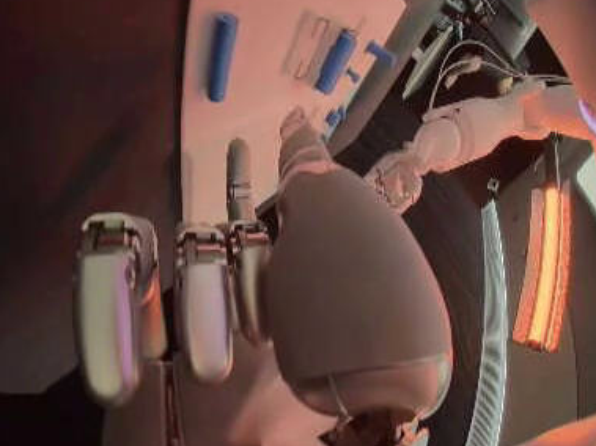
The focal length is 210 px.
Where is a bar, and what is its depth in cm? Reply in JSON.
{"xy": [225, 57], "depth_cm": 11.8}
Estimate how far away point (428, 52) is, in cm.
124.8
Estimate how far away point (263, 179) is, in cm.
35.4
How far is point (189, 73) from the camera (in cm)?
12.5
